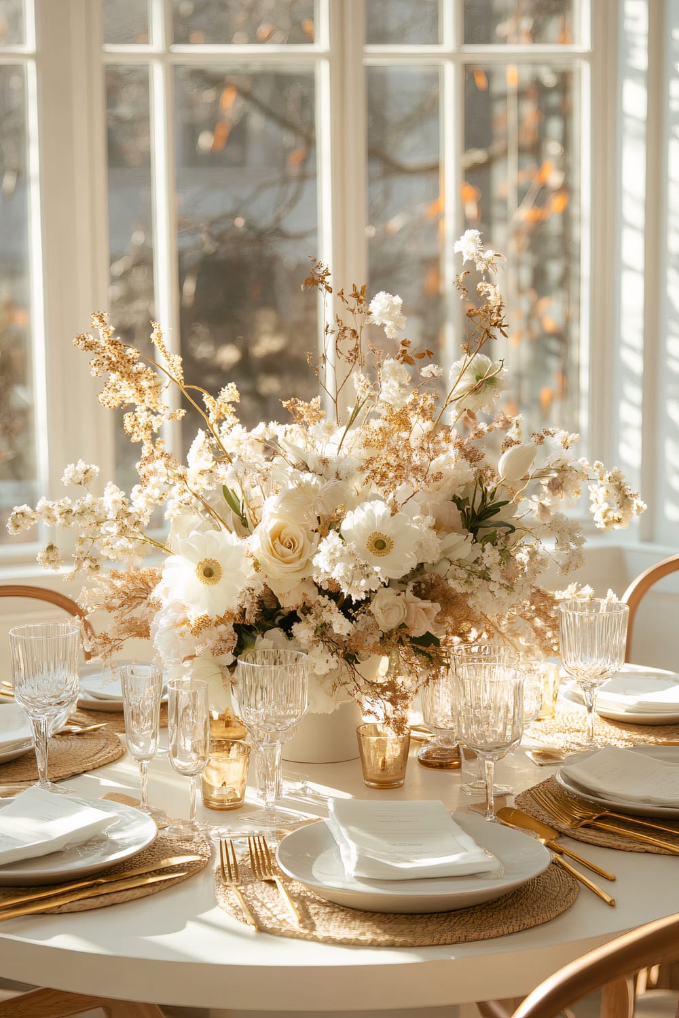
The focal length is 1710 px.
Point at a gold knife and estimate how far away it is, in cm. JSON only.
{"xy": [548, 837], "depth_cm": 180.0}
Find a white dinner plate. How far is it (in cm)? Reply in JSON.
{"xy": [412, 895], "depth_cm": 160.5}
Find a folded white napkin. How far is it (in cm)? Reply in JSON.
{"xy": [403, 840], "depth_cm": 172.3}
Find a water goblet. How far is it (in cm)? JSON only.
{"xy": [271, 712], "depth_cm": 181.9}
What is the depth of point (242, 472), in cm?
202.2
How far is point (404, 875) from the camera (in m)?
1.64
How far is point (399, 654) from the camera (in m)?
2.00
